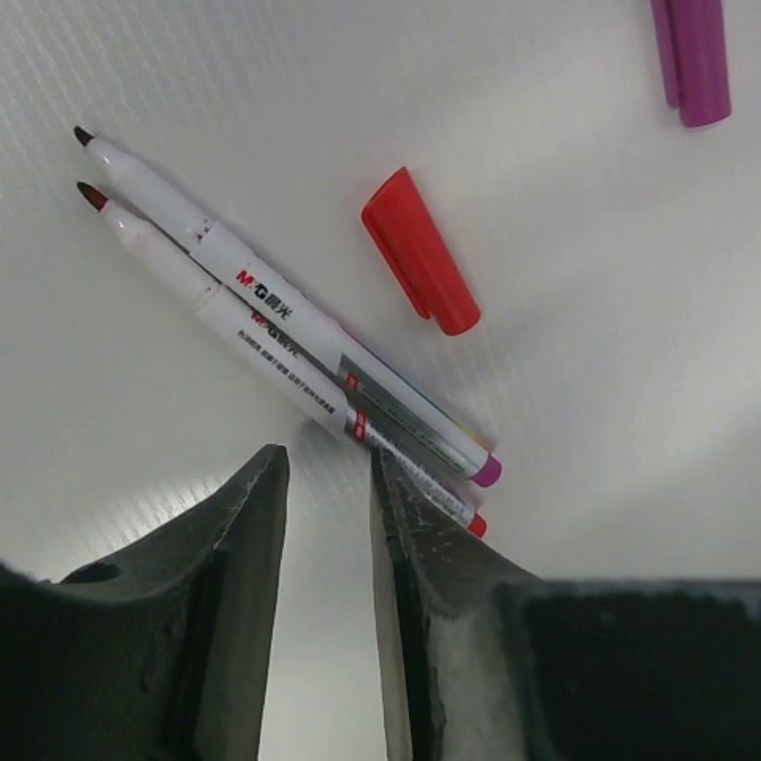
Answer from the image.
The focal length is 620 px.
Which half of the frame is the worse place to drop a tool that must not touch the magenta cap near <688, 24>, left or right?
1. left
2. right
2.
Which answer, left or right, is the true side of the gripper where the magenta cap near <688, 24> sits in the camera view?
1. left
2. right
2.
